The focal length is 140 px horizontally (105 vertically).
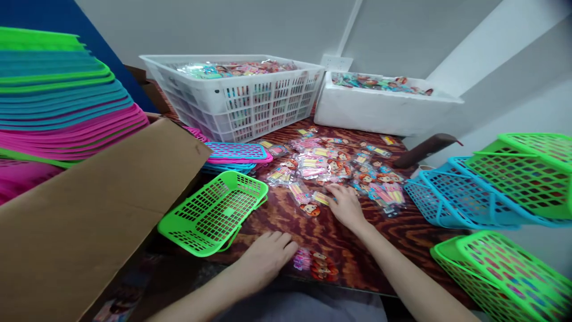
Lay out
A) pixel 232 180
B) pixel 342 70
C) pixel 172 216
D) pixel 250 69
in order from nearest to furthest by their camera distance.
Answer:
pixel 172 216 → pixel 232 180 → pixel 250 69 → pixel 342 70

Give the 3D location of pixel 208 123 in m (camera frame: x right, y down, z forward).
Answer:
(-0.248, -0.167, 0.470)

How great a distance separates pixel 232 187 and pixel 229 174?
0.078 m

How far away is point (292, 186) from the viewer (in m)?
0.456

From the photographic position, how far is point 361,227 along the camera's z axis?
0.290 metres

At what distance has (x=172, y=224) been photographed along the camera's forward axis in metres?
0.285

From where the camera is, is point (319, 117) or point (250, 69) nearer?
point (250, 69)

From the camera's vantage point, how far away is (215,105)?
0.394m

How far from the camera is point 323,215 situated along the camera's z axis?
0.396 meters

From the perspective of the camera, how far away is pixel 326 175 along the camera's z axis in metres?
0.481

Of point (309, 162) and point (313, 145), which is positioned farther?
point (313, 145)

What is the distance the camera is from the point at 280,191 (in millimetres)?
443

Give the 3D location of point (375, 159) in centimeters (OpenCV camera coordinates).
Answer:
(40.3, -0.7, 59.7)

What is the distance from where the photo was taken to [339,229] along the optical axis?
1.227 feet

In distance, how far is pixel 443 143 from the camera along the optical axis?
0.441 m

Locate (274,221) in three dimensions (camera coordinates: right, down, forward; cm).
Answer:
(-2.1, 21.7, 37.3)

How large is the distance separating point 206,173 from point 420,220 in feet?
2.292

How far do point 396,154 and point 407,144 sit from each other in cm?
36.3

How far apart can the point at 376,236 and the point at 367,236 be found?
0.060ft

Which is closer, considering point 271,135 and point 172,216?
point 172,216

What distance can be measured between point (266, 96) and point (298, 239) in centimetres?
59.2

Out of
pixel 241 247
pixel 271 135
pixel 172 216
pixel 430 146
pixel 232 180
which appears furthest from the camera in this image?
pixel 271 135

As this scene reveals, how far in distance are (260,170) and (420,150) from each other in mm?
559
